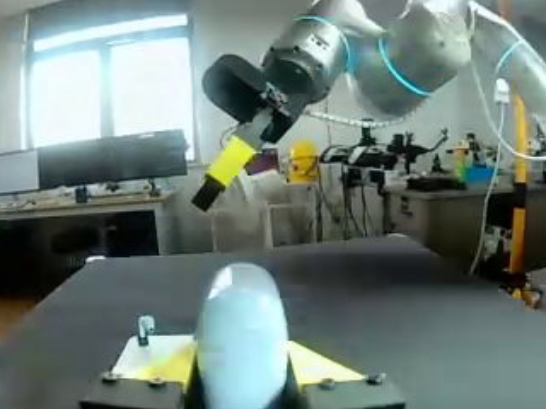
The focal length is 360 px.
The image puts the surface at [147, 155] at a depth of 2.33 m.
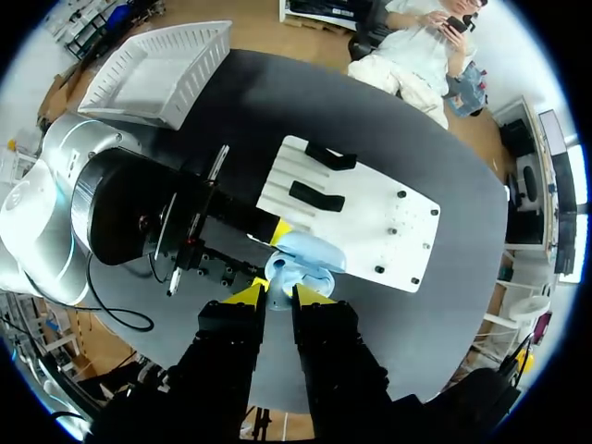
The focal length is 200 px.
The image puts the pale blue earbud at [278, 270] at a depth of 0.13 m.
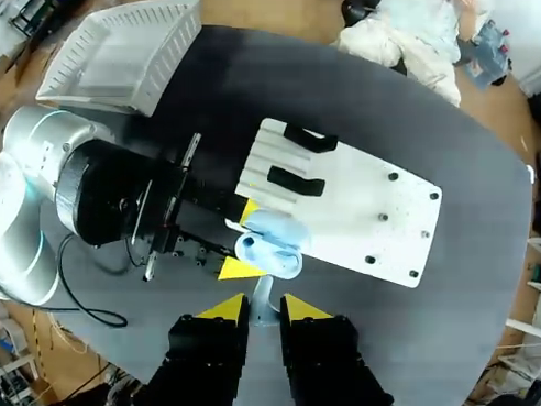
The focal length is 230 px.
The image puts the earbud at [264, 311] at a depth of 0.10 m.
